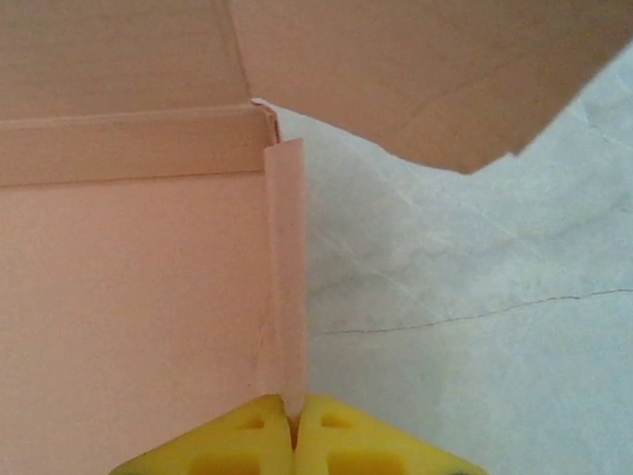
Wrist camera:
**I need to know which of point (238, 419) and point (235, 406) is farther from the camera.**
Point (235, 406).

